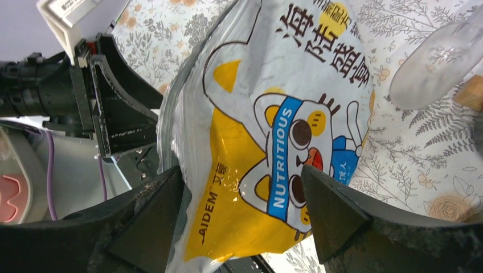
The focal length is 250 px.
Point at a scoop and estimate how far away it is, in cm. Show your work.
Location: (446, 56)
Edge pixels: (424, 41), (462, 78)
Span in pixels = sqrt((462 - 424)**2 + (78 - 41)**2) = 53 px
True span ~ 6.6 cm
Depth = focal length * true span / span in pixels = 250 * 6.6 / 53 = 31.1 cm
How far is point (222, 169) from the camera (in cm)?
17.2
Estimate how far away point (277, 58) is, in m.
0.178
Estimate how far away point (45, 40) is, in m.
0.612
